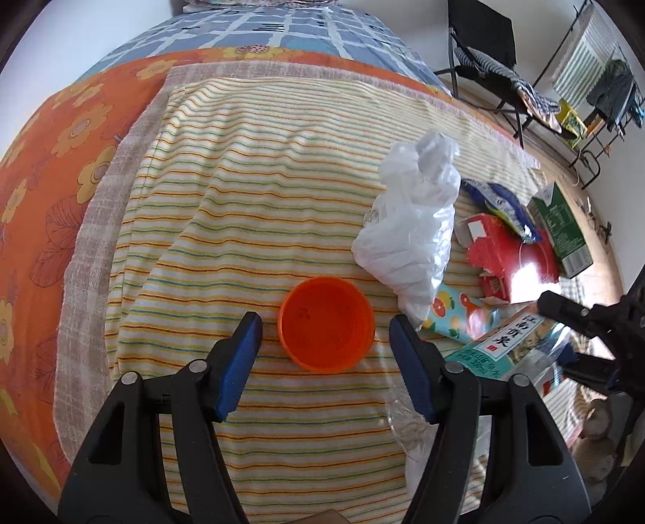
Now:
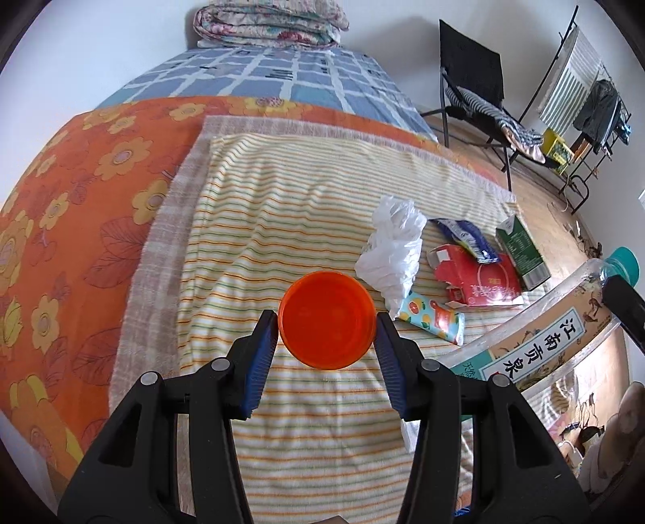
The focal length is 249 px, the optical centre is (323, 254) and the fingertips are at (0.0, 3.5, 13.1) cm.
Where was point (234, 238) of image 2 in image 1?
[178, 209]
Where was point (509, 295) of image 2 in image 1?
[549, 284]
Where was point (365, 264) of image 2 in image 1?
[370, 244]
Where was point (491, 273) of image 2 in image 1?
[531, 255]
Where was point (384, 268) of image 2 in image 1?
[401, 252]
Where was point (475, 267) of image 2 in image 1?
[515, 247]
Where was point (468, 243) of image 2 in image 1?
[506, 213]
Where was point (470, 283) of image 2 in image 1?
[511, 269]
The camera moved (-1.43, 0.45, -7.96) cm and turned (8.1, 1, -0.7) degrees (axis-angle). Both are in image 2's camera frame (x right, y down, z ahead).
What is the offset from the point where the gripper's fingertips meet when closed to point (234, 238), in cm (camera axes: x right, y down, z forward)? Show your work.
Match in image 1: (178, 209)
Lens distortion: too large to triangulate
Depth by eye ≈ 22.0 cm
Right of the camera ≈ -8.3 cm
Down from the camera ≈ -1.5 cm
From the fingertips = (right, down, depth) − fingertips = (-8.3, -1.5, 22.0) − (0.0, 3.5, 13.1) = (-8.3, -5.0, 8.9) cm
Would the fingertips close on that exact spot? no
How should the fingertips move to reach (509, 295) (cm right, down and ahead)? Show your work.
Match in image 1: (549, 284)
Lens distortion: too large to triangulate
Depth by eye ≈ 24.4 cm
Right of the camera ≈ 23.2 cm
Down from the camera ≈ 5.1 cm
From the fingertips = (right, down, depth) − fingertips = (23.2, 5.1, 24.4) − (0.0, 3.5, 13.1) = (23.2, 1.6, 11.3) cm
Would the fingertips close on that exact spot? no
